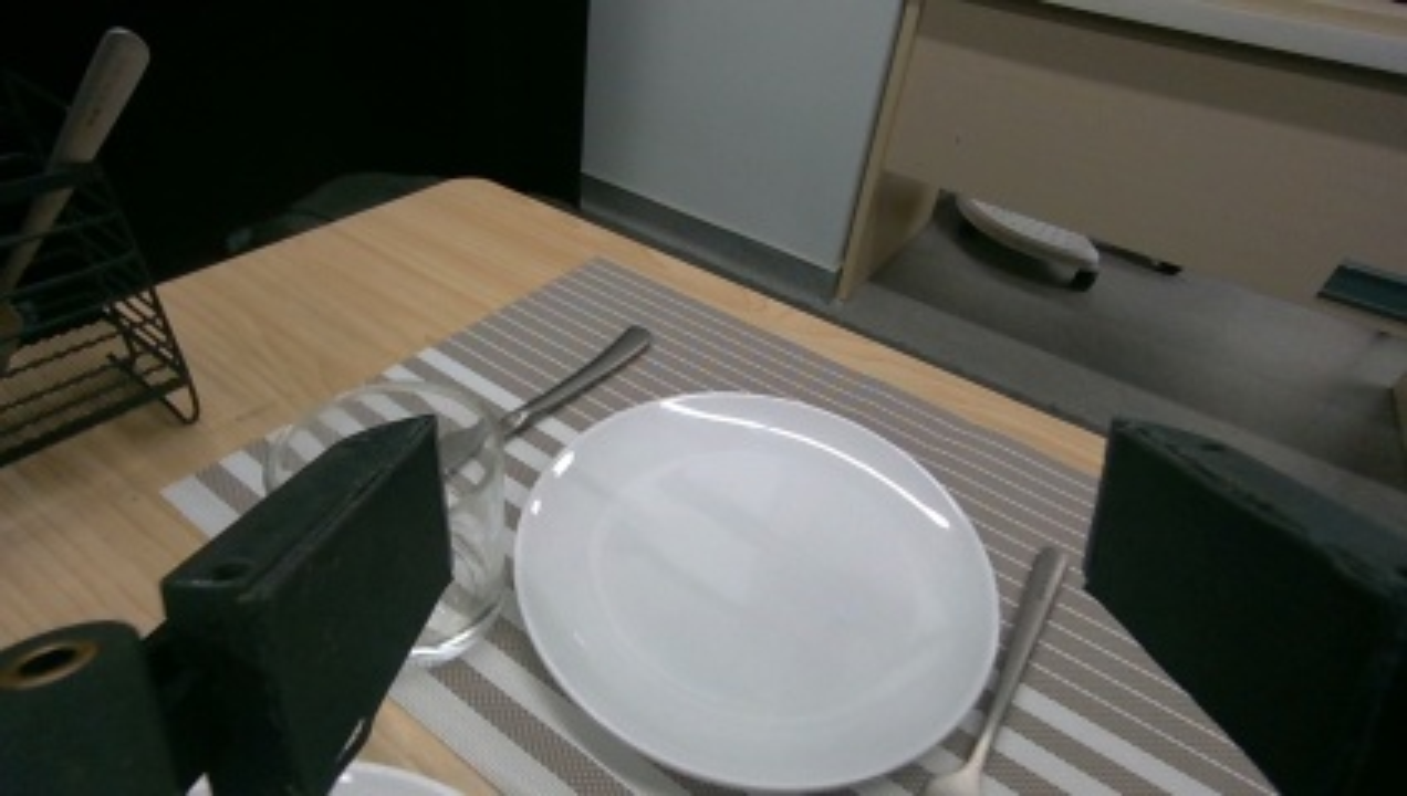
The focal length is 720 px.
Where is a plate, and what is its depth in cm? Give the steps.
Position in the image: (754, 572)
Edge pixels: (519, 592), (993, 592)
Span in the image = 993 - 519 = 474 px
Real span: about 19.3 cm
Distance from the camera = focal length * real span / span in the image = 720 * 19.3 / 474 = 29.3 cm
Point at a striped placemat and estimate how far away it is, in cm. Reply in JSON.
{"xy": [1106, 734], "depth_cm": 27.4}
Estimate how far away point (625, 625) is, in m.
0.286
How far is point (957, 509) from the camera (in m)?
0.333
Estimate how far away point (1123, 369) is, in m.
1.539
